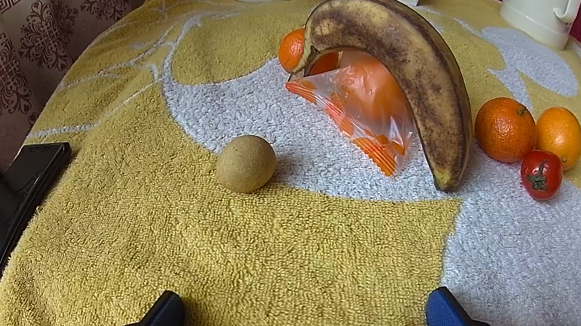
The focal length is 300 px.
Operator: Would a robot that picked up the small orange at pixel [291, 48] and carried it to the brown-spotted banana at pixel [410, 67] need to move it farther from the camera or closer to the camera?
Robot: closer
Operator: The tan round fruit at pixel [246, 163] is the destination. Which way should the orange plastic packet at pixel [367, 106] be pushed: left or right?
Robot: left
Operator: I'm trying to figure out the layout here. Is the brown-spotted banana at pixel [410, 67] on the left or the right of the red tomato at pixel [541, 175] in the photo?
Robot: left
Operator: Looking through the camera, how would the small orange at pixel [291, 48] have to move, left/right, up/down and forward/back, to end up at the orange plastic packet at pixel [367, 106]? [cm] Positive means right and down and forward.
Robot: [4.0, 5.3, -3.4]
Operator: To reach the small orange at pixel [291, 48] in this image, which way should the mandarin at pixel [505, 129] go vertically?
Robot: up
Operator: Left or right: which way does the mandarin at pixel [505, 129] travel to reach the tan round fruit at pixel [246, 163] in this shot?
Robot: left
